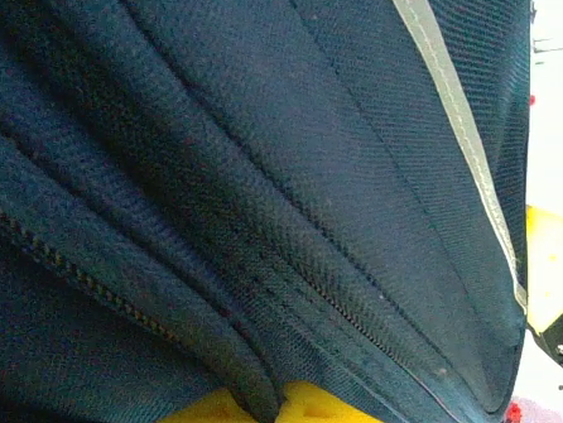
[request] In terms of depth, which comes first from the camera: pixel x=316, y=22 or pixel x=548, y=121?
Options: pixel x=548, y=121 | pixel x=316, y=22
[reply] pixel x=316, y=22
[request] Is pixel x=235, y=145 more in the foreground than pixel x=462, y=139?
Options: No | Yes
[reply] Yes
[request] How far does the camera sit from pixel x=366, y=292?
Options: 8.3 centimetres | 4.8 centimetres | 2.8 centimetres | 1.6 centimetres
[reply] 8.3 centimetres
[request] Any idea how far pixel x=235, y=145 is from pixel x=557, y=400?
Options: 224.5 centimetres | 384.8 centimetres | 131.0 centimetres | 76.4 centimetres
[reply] 76.4 centimetres
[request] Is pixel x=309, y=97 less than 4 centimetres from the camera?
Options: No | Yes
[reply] No
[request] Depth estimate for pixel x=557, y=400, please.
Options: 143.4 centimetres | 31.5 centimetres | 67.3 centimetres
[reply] 67.3 centimetres
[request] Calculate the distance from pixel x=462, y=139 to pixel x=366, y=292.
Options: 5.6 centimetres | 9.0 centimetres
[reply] 5.6 centimetres
